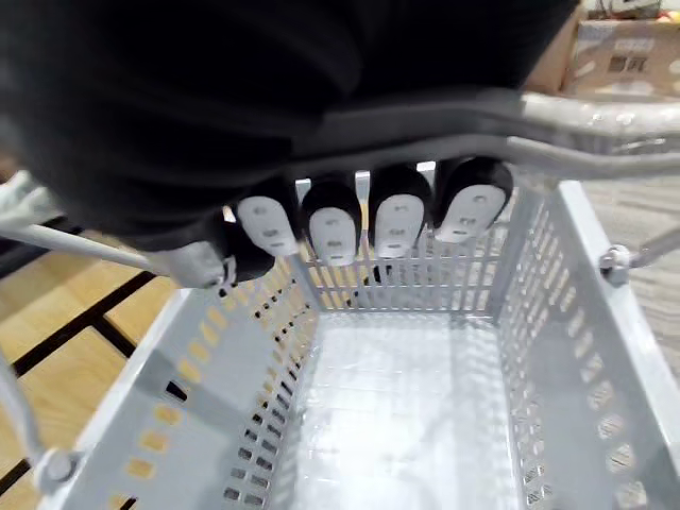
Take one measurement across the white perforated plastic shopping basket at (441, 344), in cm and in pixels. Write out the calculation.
True size ≈ 25.1 cm
Edges: (140, 344), (656, 344)
Size in pixels = 656 − 140 = 516 px
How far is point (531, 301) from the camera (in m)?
0.238
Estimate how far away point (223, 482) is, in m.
0.235
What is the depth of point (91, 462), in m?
0.152
